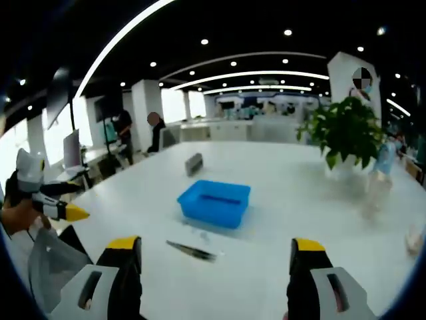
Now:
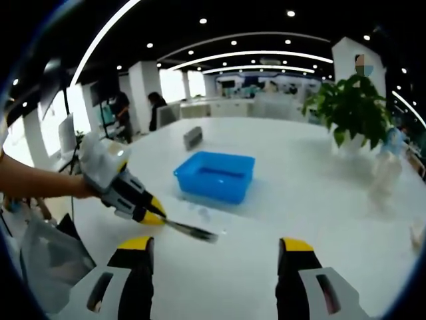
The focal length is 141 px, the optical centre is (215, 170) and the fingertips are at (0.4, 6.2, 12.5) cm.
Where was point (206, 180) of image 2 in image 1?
[206, 206]
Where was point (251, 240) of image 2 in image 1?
[247, 260]
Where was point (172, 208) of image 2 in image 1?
[176, 231]
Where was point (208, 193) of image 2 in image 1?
[208, 219]
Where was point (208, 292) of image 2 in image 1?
[209, 303]
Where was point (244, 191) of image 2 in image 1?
[240, 217]
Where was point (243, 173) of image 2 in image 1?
[239, 200]
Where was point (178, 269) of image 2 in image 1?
[182, 284]
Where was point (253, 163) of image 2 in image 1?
[249, 191]
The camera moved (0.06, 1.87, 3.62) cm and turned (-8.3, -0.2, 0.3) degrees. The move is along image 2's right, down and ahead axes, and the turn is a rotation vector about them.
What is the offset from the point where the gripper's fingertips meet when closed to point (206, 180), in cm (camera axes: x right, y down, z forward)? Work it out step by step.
Same point in image 1: (206, 206)
Lens distortion: small
With the camera's turn undone = (206, 206) rotated by (8.3, 0.2, -0.3) degrees = (207, 185)
Disparity in y = 185 - 180 = 5 px, too small to triangulate
Estimated depth ≈ 28.9 cm
Right of the camera = (x - centre x) * depth / focal length = (206 - 215) * 28.9 / 141 = -1.8 cm
Down from the camera = (y - centre y) * depth / focal length = (180 - 170) * 28.9 / 141 = 2.0 cm
From the fingertips = (right, down, depth) - fingertips = (-1.8, 2.0, 28.9) - (0.4, 6.2, 12.5) = (-2.2, -4.2, 16.4) cm
If I closed now, would that point be between the fingertips? no
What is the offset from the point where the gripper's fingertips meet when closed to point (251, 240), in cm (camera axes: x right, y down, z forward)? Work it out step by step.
Same point in image 1: (247, 260)
Lens distortion: too large to triangulate
Estimated depth ≈ 21.0 cm
Right of the camera ≈ 6.2 cm
Down from the camera ≈ 11.6 cm
From the fingertips = (right, down, depth) - fingertips = (6.2, 11.6, 21.0) - (0.4, 6.2, 12.5) = (5.8, 5.4, 8.5) cm
If I closed now, would that point be between the fingertips? no
